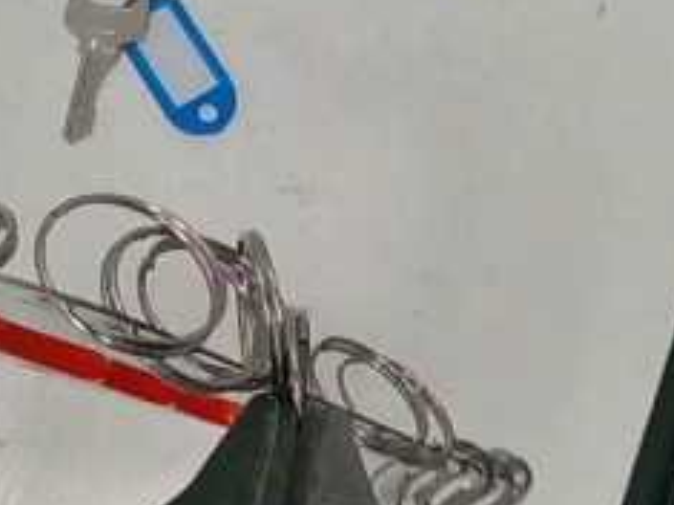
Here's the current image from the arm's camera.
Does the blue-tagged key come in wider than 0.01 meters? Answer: yes
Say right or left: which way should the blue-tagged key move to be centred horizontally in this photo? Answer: right
